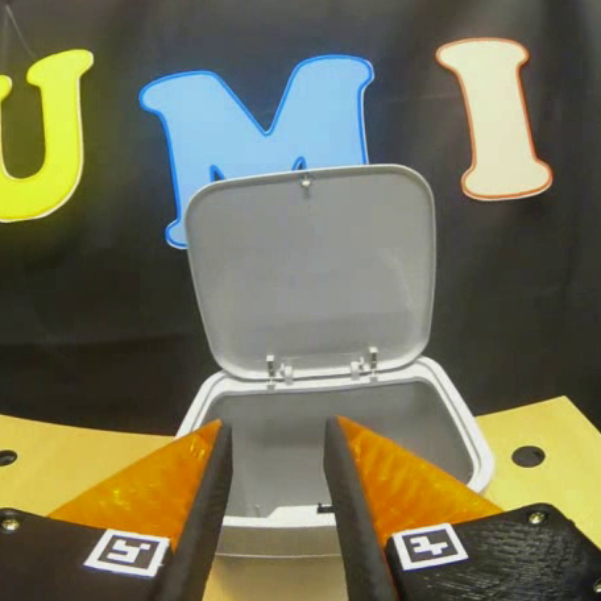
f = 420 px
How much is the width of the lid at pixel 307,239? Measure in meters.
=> 0.190 meters
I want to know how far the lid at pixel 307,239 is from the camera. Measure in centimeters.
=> 31.4 centimeters
